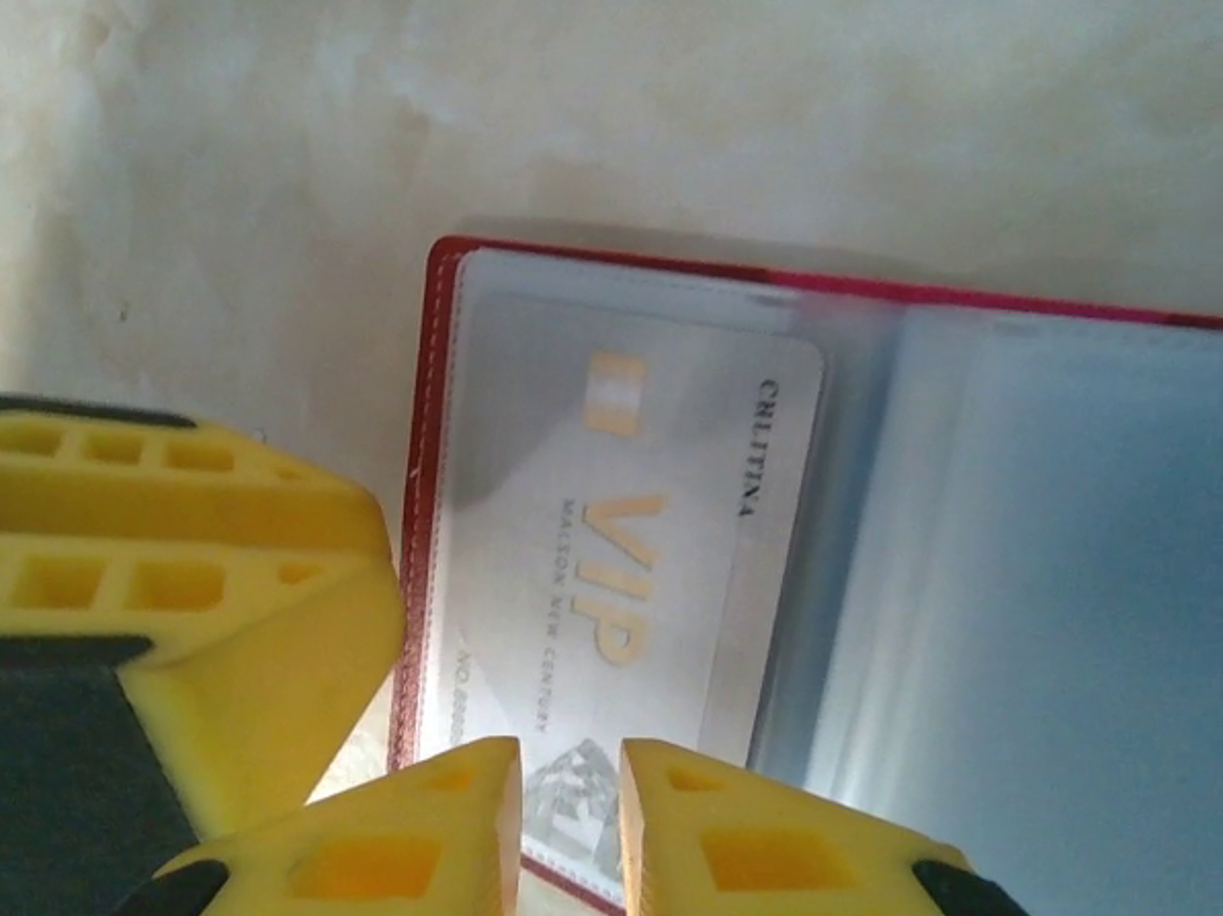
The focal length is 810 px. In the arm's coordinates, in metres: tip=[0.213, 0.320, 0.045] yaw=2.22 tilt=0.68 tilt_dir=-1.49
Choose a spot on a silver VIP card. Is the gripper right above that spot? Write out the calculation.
Silver VIP card: at (629, 425)
Going straight down, the gripper lands at: (674, 706)
Offset right in the image ≈ -0.008 m
Offset up in the image ≈ 0.040 m
Image right, in the arm's axes = (cos(yaw), sin(yaw)) = (cos(2.22), sin(2.22)) = (-0.605, 0.797)
Image up, in the arm's axes = (-sin(yaw), cos(yaw)) = (-0.797, -0.605)
Move = offset right × image right + offset up × image up = -0.008 × (-0.605, 0.797) + 0.040 × (-0.797, -0.605) = (-0.027, -0.031) m
Goal = tip + move = (0.213, 0.320) + (-0.027, -0.031) = (0.186, 0.289) m
Length of the move = √((-0.027)² + (-0.031)²) = 0.041 m
Lined up (within 0.02 m)? 0.041 ≥ 0.02, so no
